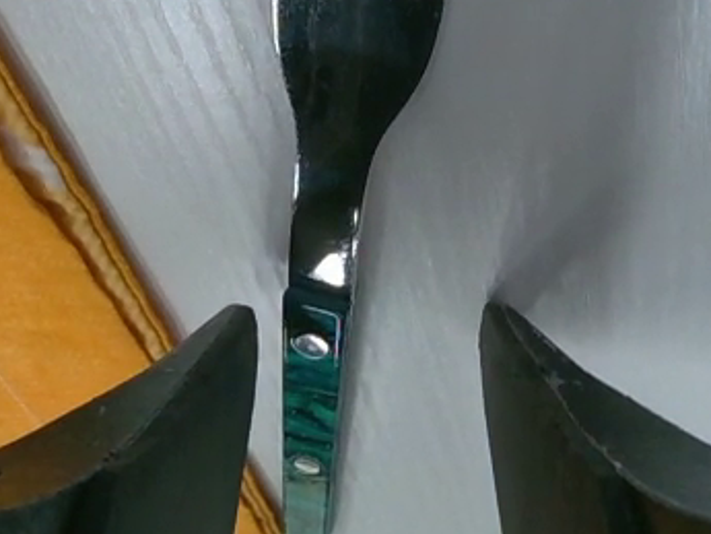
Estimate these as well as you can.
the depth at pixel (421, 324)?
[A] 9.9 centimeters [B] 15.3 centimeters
[B]
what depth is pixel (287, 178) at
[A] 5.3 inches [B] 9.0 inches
[A]
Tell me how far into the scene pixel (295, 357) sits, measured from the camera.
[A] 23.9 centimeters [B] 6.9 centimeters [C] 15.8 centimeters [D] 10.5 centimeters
[C]
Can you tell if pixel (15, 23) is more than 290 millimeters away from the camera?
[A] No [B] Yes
[A]
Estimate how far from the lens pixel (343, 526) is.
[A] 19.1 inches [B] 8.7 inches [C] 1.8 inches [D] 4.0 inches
[B]
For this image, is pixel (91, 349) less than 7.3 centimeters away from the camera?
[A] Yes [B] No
[B]
